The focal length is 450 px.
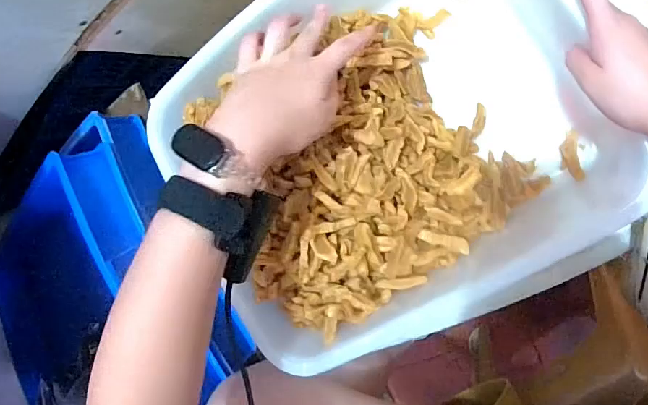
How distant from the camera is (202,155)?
25.9cm

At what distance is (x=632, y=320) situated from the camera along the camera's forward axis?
1.431 feet

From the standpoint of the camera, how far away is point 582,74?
25.4cm

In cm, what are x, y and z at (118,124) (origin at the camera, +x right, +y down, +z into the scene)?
(-27.9, -10.7, 54.5)

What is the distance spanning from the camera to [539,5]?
36.8 centimetres

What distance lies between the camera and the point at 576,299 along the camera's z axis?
0.652 meters

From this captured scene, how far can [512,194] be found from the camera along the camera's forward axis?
15.88 inches

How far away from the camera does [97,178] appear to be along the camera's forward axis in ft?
1.713

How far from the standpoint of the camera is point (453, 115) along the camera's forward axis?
42.8 cm

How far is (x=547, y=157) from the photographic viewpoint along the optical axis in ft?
1.292
